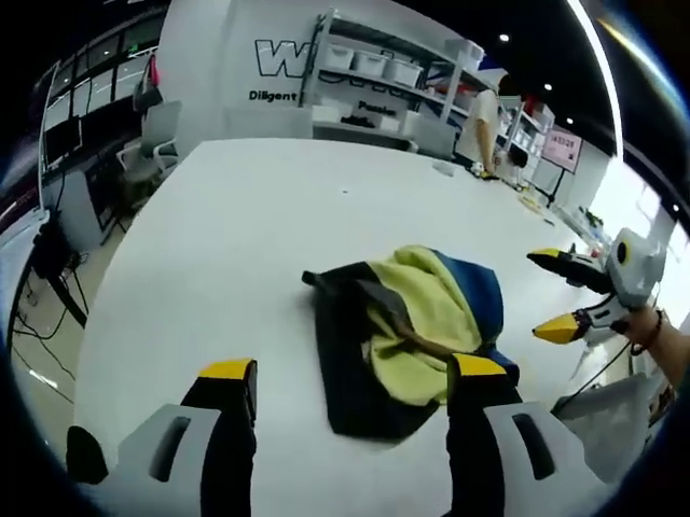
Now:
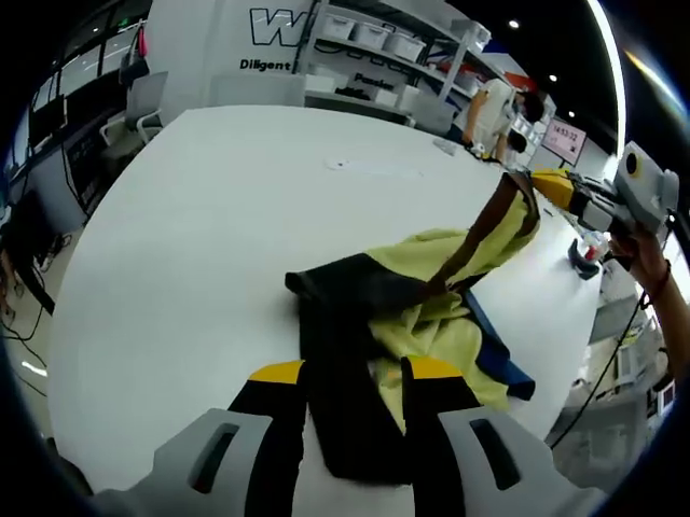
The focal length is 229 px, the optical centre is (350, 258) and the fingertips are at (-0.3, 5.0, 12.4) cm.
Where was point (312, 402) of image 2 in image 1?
[324, 374]
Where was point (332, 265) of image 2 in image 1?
[340, 269]
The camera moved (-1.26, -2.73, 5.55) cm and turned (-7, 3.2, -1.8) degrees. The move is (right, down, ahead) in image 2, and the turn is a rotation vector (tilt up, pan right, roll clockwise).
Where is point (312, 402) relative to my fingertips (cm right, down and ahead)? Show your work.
Match in image 1: (324, 374)
Lens distortion: too large to triangulate
Estimated depth ≈ 14.2 cm
Right of the camera ≈ -2.8 cm
Down from the camera ≈ 10.5 cm
Offset = (right, down, depth) - fingertips = (-2.8, 10.5, 14.2) - (-0.3, 5.0, 12.4) = (-2.5, 5.5, 1.8) cm
Between the fingers? no
